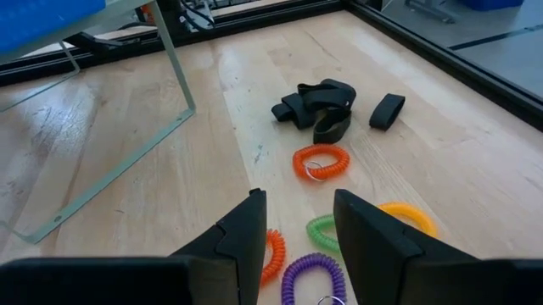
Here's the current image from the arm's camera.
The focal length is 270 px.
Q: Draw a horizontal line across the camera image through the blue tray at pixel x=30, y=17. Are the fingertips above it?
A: No.
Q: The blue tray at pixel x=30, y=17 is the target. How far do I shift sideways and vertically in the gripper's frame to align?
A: The gripper should go 7.0 inches left and 3.1 inches up.
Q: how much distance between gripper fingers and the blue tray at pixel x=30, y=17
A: Around 8.9 inches, I'd say.
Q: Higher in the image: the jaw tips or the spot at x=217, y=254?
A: In the image, the jaw tips appear higher than the spot at x=217, y=254.
